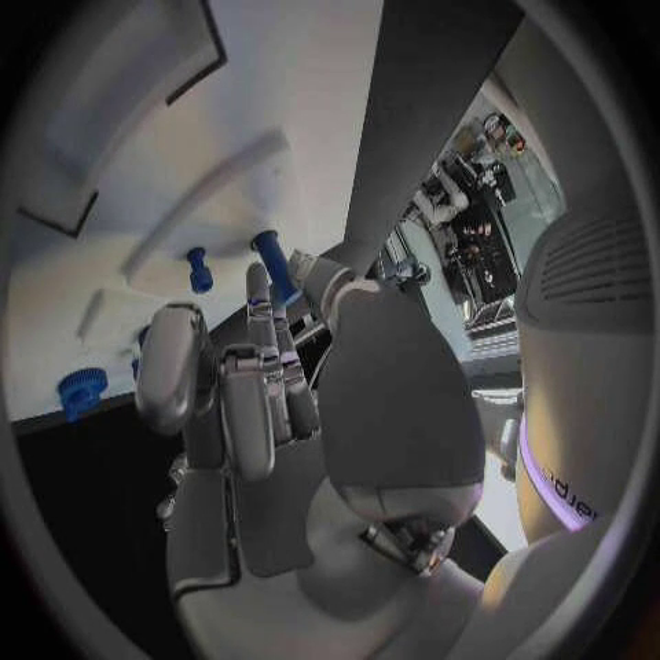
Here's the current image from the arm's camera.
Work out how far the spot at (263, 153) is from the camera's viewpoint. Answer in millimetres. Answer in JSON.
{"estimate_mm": 73}
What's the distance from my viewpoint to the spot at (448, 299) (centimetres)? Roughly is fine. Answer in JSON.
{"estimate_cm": 273}
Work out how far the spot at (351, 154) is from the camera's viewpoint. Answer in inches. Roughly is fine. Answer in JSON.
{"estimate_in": 4}
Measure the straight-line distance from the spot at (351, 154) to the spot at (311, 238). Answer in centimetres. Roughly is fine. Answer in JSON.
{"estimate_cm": 9}
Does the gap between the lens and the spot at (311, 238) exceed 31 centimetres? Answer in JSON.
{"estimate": false}
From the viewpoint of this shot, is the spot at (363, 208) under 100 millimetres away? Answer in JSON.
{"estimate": false}
